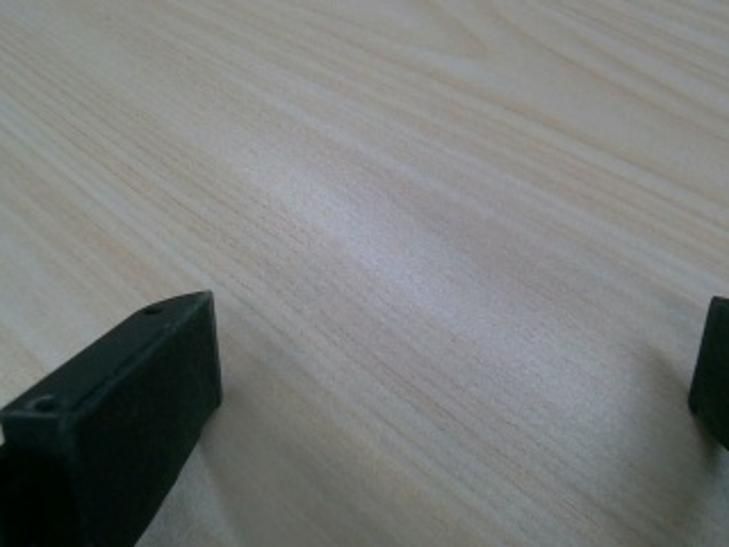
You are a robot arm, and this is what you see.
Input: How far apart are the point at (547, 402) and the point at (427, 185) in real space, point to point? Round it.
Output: roughly 0.06 metres
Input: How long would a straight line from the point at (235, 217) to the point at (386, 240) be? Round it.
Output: It comes to 0.04 metres.
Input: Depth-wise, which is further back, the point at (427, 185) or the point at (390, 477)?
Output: It's the point at (427, 185).
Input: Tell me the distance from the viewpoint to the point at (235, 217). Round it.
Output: It's roughly 0.12 metres from the lens.
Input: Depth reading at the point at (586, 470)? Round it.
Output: It's about 0.09 metres away.
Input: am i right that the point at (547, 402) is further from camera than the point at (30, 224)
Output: No
